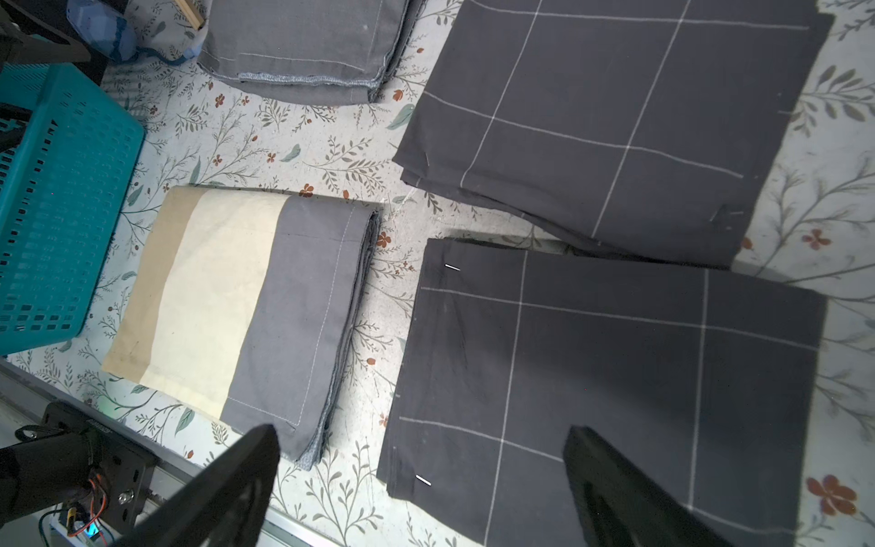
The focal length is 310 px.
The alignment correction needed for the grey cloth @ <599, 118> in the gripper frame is 12.2 cm right and 7.9 cm up.
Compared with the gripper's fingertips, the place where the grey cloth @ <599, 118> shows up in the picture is higher.
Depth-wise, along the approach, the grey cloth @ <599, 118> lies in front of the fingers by 17.6 cm.
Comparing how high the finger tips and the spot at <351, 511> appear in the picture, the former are higher.
